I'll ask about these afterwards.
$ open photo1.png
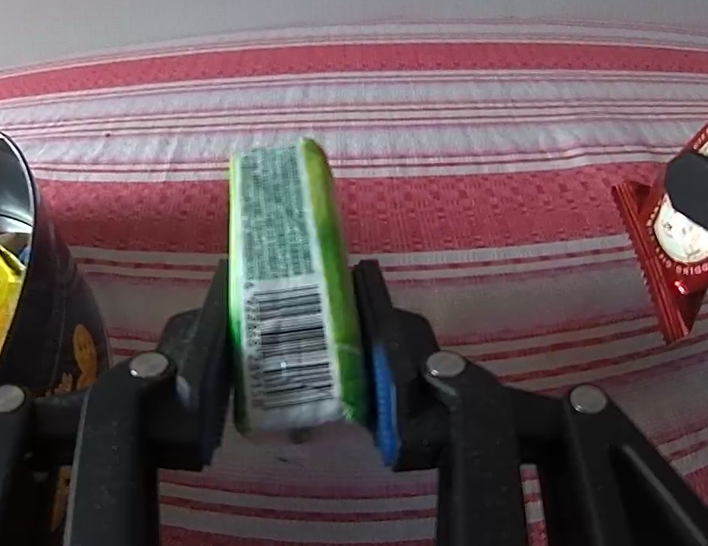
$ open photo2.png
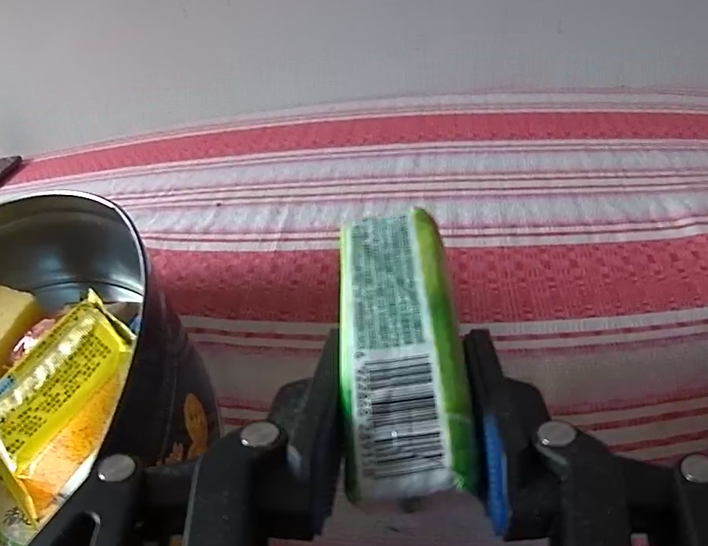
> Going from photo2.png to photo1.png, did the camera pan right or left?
right
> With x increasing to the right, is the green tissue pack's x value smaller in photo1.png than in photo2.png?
yes
